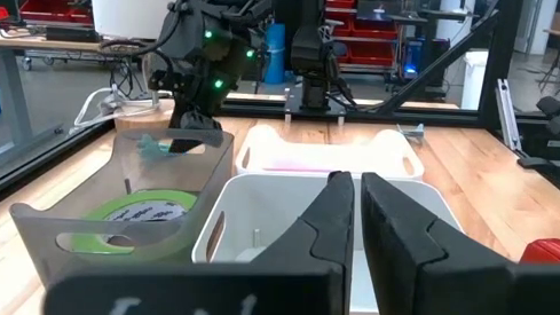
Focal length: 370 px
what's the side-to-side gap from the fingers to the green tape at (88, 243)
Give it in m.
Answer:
Close to 0.190 metres to the left.
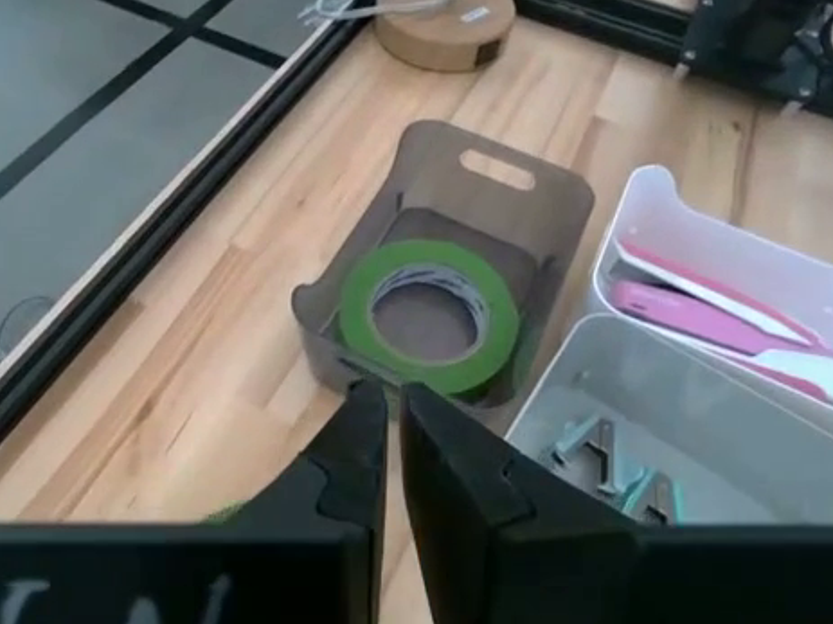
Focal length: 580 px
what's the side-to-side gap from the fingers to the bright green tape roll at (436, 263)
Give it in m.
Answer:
Close to 0.055 metres to the right.
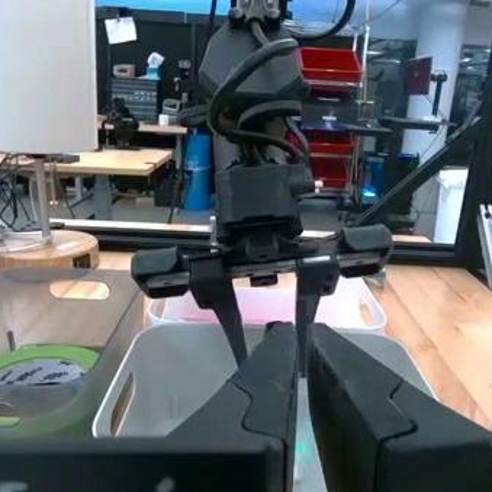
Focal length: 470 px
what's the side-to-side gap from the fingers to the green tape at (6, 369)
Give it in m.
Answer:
Close to 0.218 metres to the left.
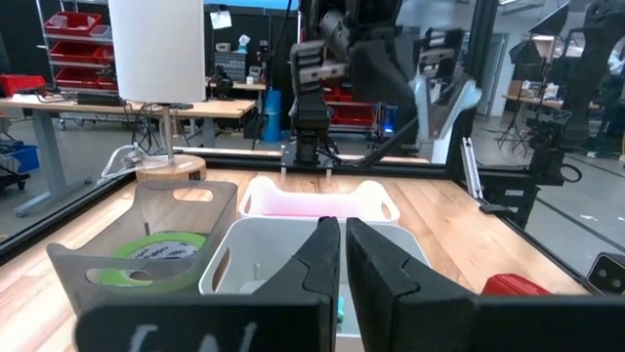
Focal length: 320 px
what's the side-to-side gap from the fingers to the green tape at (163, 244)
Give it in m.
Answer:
Close to 0.199 metres to the left.
